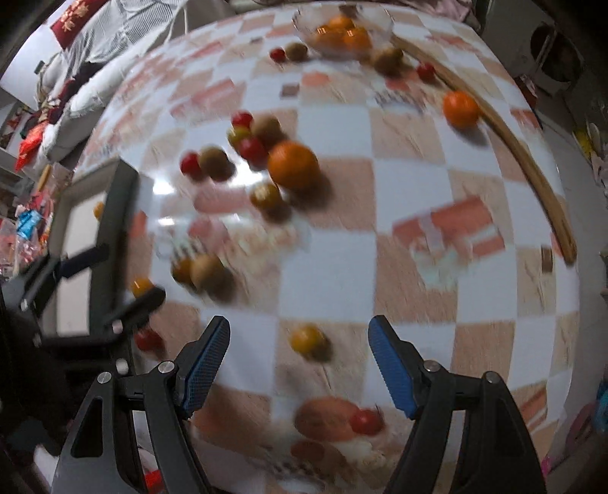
(1) Quick one: depth of the point at x=241, y=393? Use a full sentence.
Solution: In camera coordinates, the point at x=241, y=393 has a depth of 15.8 centimeters.
(2) Distance between the point at x=189, y=321 and the point at x=342, y=438 please
Use a full sentence.
Solution: The distance from the point at x=189, y=321 to the point at x=342, y=438 is 15.6 centimeters.
(3) What is the Euclidean distance between the point at x=241, y=393 and the point at x=254, y=334? Use a full sentence.
Solution: distance from the point at x=241, y=393 to the point at x=254, y=334 is roughly 5.1 centimeters
(4) At what distance from the camera does the point at x=189, y=321 appear? Use a full sentence.
Solution: The range from the camera to the point at x=189, y=321 is 17.7 centimeters.
(5) So how far away from us is the point at x=254, y=334 in this picture? Use a full sentence.
Solution: In camera coordinates, the point at x=254, y=334 has a depth of 16.5 centimeters.
(6) From the viewpoint of this shot, is the point at x=436, y=325 under 33 centimeters away?
Solution: Yes
(7) How far away from the viewer does the point at x=335, y=365 sit? Use a full sentence.
Solution: Looking through the camera, the point at x=335, y=365 is about 15.1 centimeters away.
(8) Looking at this photo, what's the depth of the point at x=342, y=438? Use a full sentence.
Solution: The distance between the lens and the point at x=342, y=438 is 13.8 centimeters.
